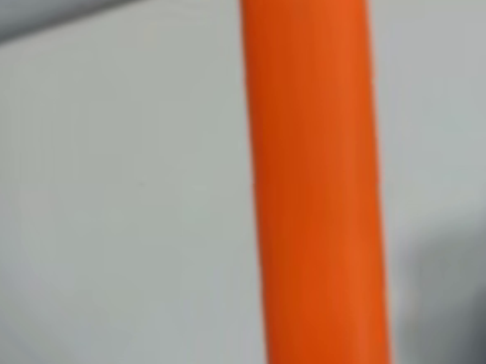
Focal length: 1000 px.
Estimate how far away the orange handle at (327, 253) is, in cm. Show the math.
Real span ≈ 1.3 cm
Edges: (261, 258), (382, 250)
Span in the image = √((382 − 261)² + (258 − 250)²) = 121 px
Distance = focal length × real span / span in the image = 1000 × 1.3 / 121 = 10.7 cm
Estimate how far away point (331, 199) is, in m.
0.101
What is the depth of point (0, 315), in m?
0.203
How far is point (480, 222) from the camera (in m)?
0.213
